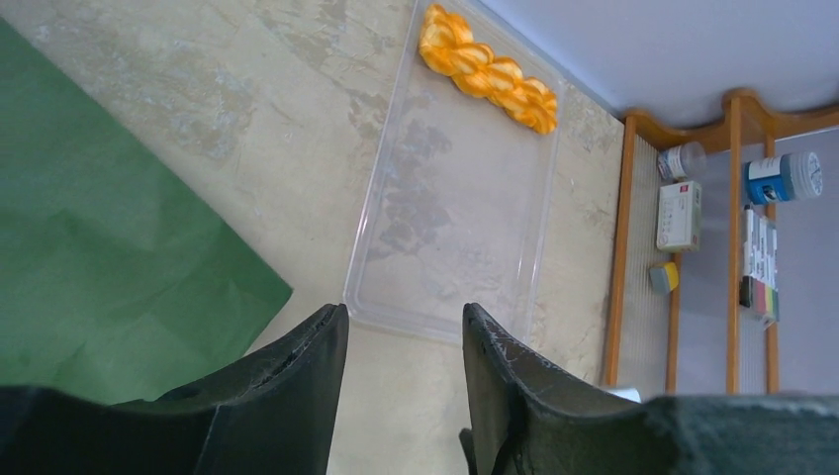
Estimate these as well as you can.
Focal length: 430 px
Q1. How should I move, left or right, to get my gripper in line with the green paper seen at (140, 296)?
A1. Left, that's it.

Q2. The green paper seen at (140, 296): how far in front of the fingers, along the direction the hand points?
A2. Roughly 1.5 in ahead of the tips.

